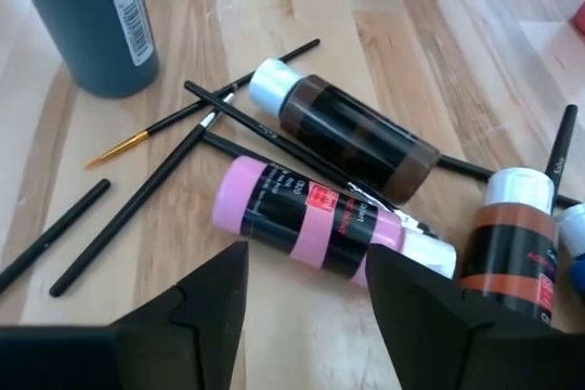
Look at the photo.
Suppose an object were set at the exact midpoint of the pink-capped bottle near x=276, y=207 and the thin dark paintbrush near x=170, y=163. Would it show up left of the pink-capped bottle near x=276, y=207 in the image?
Yes.
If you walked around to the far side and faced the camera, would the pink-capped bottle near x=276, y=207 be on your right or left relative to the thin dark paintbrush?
Left.
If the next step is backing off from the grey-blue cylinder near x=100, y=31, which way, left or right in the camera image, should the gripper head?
Right.
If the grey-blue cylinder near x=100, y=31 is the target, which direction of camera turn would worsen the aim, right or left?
Right.
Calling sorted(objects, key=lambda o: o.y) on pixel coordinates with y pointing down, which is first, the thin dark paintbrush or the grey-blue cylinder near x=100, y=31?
The grey-blue cylinder.
